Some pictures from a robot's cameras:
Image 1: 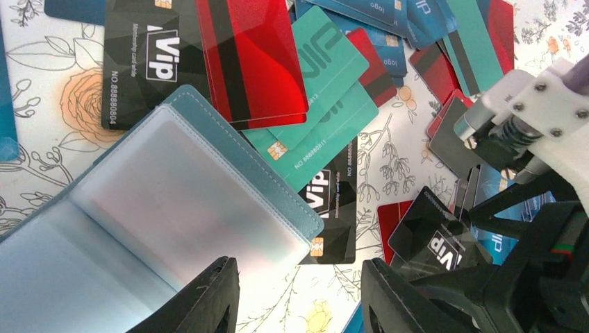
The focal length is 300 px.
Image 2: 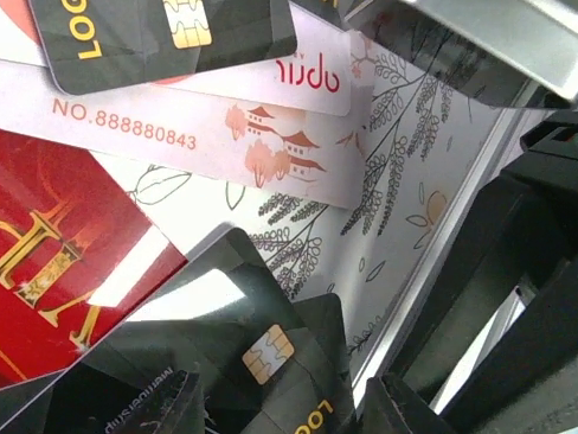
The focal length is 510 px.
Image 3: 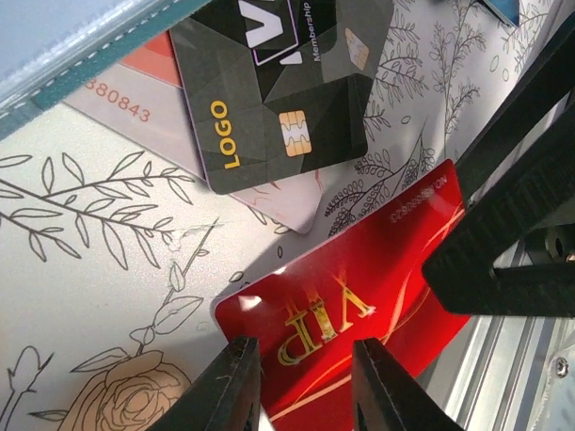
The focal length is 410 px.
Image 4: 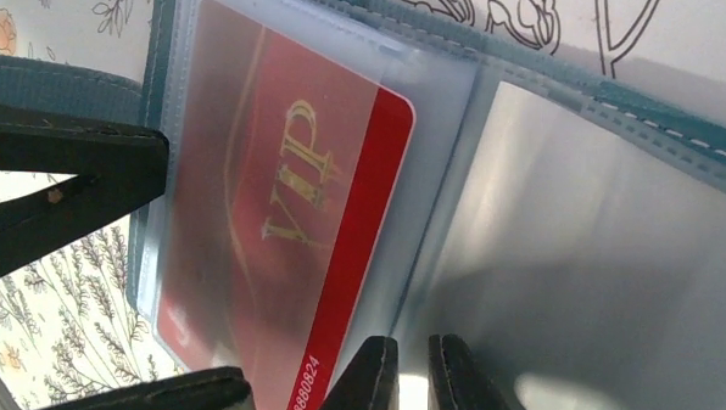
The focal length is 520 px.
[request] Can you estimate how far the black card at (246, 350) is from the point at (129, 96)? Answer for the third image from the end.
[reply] 5.5 centimetres
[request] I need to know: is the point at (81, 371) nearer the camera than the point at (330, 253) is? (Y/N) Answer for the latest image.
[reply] N
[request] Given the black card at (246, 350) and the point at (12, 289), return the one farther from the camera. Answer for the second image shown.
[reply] the black card at (246, 350)
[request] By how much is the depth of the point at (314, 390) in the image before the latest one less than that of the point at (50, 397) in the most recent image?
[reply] 11.8 centimetres
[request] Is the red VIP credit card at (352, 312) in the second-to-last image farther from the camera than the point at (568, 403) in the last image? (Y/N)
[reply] Y
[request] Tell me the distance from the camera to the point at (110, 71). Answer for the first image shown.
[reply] 14.8 centimetres
